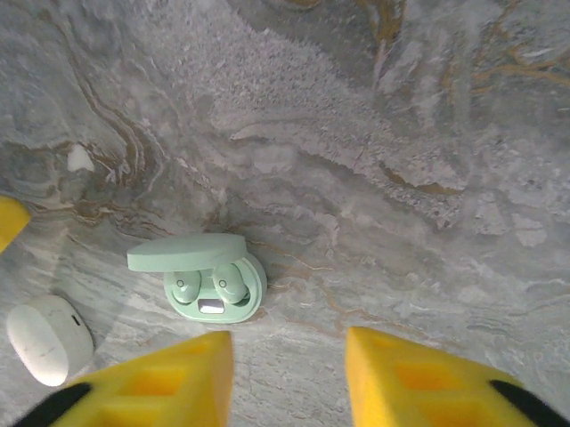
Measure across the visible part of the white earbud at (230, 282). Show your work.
Physical size ~ 1.5 cm
Edge pixels: (215, 290), (242, 278)
Apparent size = sqrt((242 - 215)**2 + (290 - 278)**2) = 30 px
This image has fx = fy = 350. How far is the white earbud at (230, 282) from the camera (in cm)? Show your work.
Depth = focal length * physical size / apparent size = 350 * 1.5 / 30 = 17.5 cm
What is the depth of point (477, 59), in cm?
15.1
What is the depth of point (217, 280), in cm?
17.9
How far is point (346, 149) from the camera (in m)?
0.17
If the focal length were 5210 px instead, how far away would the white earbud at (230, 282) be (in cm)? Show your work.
Depth = focal length * physical size / apparent size = 5210 * 1.5 / 30 = 260.5 cm
